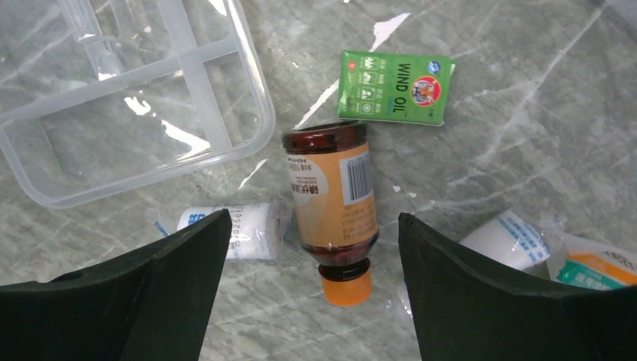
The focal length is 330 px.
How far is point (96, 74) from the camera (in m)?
0.195
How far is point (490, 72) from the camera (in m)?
0.181
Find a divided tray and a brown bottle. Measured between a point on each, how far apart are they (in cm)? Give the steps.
Divided tray: at (136, 98), depth ≈ 19.7 cm
Brown bottle: at (331, 198), depth ≈ 15.8 cm
Difference in the image plane ≈ 13.2 cm
Depth difference = 19.7 - 15.8 = 3.9 cm
Distance = sqrt(difference in the image plane^2 + depth difference^2) = sqrt(13.2^2 + 3.9^2) = 13.8 cm
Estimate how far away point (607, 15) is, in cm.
17.1
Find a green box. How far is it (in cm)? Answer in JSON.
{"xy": [394, 86], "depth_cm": 16.8}
